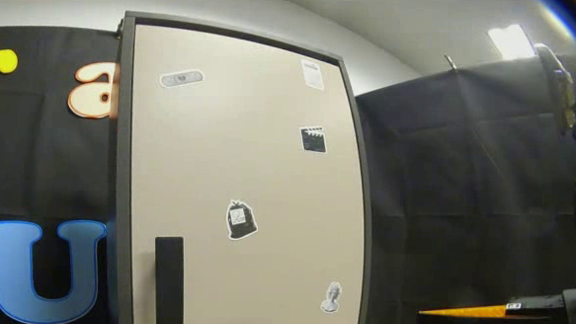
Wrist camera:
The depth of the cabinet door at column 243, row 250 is 0.363 m.
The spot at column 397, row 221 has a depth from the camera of 1.420 m.
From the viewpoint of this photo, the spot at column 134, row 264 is 0.285 m away.
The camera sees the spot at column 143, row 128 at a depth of 0.335 m.
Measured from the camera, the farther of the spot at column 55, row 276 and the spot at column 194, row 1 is the spot at column 194, row 1.
